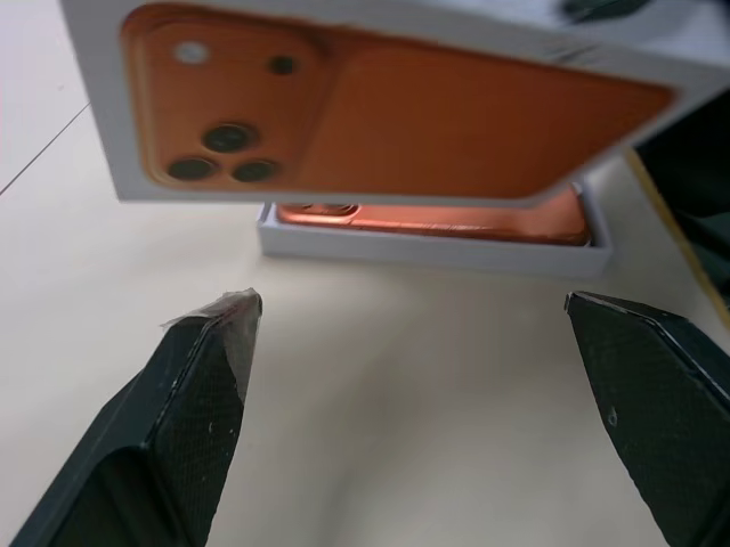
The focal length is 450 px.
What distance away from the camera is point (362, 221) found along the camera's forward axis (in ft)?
0.705

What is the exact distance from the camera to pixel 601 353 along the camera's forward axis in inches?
3.52

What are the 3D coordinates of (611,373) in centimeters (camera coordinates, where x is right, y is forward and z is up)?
(4.8, 8.6, -1.9)

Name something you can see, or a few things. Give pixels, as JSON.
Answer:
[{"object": "lid", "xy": [376, 103]}, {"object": "box", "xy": [434, 248]}]

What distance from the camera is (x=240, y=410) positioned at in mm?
87

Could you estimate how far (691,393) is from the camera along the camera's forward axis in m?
0.065

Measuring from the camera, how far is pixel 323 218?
0.710 feet

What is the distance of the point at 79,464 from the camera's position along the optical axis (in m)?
0.056

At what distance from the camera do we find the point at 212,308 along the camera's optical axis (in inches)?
3.33

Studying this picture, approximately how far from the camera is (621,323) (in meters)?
0.081

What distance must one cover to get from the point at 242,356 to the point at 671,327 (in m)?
0.076

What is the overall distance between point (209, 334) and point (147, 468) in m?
0.022

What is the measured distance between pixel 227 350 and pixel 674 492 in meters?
0.075

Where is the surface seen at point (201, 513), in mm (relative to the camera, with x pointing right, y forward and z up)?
(-25, 68, -37)

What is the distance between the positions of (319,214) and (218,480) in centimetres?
15.7
